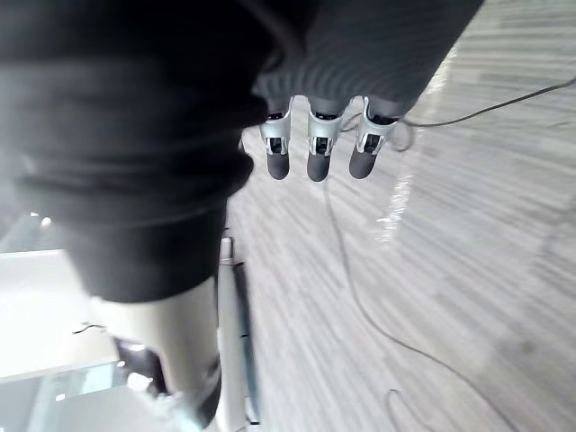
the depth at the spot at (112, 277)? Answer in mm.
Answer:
Maybe 69 millimeters.
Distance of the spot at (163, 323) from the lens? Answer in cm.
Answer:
8.0 centimeters, roughly.
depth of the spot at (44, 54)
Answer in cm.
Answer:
Around 4.2 centimeters.
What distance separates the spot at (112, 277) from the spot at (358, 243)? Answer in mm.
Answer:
Just about 904 millimeters.
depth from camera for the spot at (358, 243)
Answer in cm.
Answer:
Somewhere near 91.9 centimeters.
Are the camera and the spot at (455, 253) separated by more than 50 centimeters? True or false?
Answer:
true
